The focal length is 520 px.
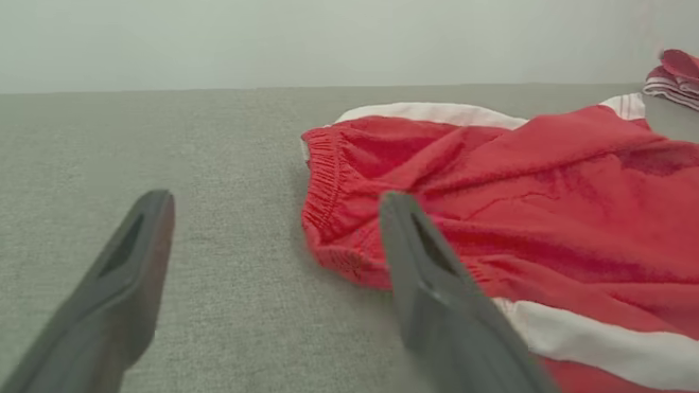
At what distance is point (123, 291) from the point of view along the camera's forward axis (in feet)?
0.249

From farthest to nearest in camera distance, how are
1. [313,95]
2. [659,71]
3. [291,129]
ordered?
[659,71] > [313,95] > [291,129]

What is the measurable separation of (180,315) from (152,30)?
475 mm

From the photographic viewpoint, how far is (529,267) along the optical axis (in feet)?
0.750

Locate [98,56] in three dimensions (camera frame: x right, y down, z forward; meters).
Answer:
(-0.307, -0.173, 0.585)

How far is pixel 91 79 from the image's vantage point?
1.957 feet

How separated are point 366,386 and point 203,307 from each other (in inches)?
3.24

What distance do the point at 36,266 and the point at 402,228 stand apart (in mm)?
219

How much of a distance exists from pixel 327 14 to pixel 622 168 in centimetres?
42.9

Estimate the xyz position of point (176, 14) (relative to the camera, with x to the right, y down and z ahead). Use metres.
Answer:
(-0.208, -0.223, 0.594)

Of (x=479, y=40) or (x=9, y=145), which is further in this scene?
(x=479, y=40)

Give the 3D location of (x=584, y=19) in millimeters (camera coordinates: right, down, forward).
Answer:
(337, -258, 800)

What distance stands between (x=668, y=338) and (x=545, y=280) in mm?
62

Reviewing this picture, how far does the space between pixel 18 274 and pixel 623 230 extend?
1.087ft

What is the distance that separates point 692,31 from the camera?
879 mm

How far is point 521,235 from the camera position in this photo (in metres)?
0.275

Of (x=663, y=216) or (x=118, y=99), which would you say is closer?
(x=663, y=216)

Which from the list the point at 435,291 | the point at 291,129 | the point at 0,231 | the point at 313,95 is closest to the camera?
the point at 435,291

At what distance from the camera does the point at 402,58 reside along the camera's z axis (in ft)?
2.404

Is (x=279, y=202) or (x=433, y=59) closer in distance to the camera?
(x=279, y=202)

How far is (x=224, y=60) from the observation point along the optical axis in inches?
25.40

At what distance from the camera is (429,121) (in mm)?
354

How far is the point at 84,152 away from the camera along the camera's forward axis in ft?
1.081
